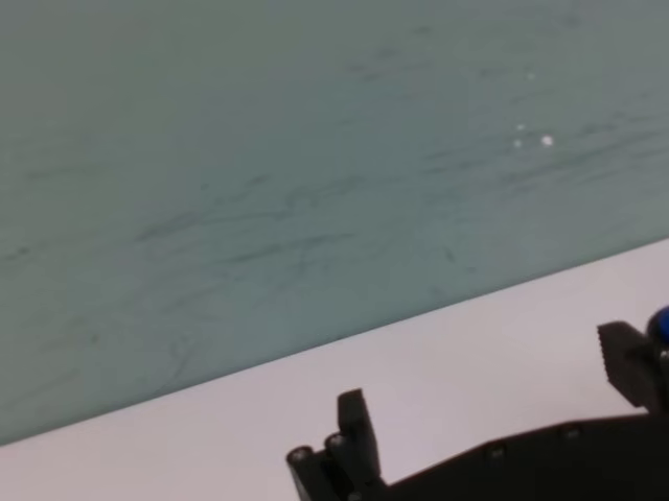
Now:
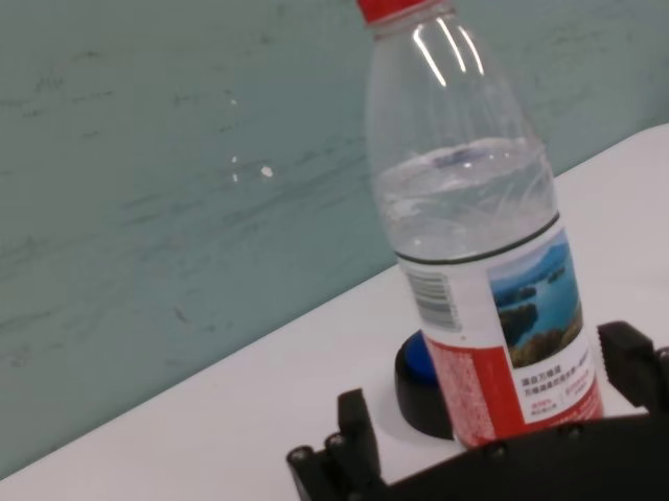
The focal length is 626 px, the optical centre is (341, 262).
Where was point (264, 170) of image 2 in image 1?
[545, 139]
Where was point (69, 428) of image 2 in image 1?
[353, 324]
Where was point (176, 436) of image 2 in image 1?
[437, 348]
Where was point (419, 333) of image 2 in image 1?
out of view
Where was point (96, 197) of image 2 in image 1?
[405, 148]
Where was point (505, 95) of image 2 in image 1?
out of view
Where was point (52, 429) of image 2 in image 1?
[342, 322]
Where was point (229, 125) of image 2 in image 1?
[522, 97]
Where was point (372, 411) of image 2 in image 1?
hidden
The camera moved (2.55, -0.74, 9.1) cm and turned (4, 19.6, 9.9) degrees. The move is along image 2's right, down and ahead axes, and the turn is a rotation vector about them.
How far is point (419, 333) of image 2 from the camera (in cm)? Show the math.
In image 1: out of view, so can't triangulate
Depth ~ 36.3 cm
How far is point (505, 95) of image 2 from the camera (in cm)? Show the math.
In image 1: out of view, so can't triangulate
Depth ~ 21.4 cm
